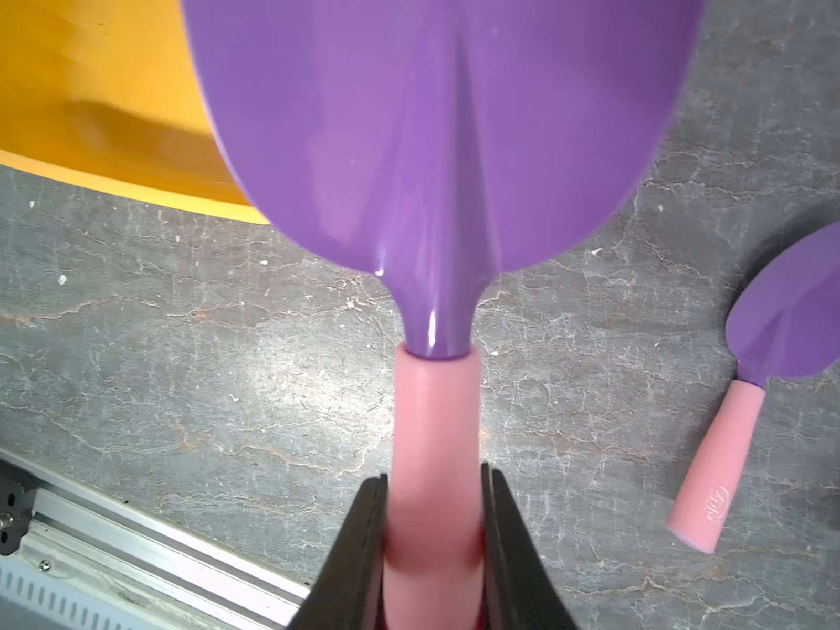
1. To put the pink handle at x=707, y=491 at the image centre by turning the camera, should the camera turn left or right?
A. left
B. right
B
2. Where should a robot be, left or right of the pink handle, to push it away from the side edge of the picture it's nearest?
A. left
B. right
B
